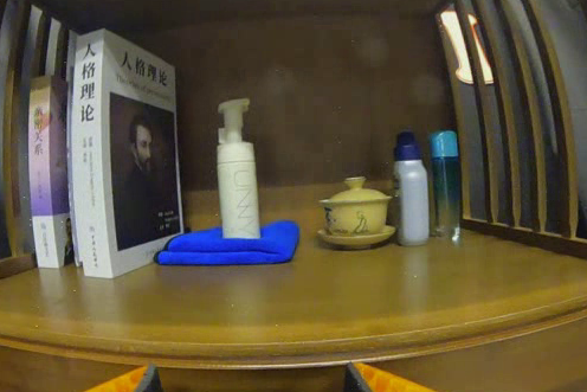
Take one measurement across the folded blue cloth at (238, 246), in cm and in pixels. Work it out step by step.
Real size: about 14.7 cm
Endpoints: (157, 255), (298, 240)
Size in the image = sqrt((298 - 157)^2 + (255 - 240)^2) = 142 px
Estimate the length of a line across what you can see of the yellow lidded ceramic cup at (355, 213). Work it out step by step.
Real size: about 6.8 cm
Endpoints: (324, 213), (387, 213)
Size in the image = 387 - 324 = 63 px
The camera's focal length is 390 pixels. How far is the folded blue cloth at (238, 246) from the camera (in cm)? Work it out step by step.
Distance from the camera = focal length * real size / size in the image = 390 * 14.7 / 142 = 40.4 cm
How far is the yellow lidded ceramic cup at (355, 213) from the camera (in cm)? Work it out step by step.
Distance from the camera = focal length * real size / size in the image = 390 * 6.8 / 63 = 42.1 cm
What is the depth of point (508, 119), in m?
0.34
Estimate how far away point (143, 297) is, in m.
0.27
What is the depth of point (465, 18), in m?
0.38
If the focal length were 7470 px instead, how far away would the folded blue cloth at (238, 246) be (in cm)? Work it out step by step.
Distance from the camera = focal length * real size / size in the image = 7470 * 14.7 / 142 = 773.3 cm
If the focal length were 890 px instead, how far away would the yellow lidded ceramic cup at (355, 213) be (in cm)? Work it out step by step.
Distance from the camera = focal length * real size / size in the image = 890 * 6.8 / 63 = 96.1 cm
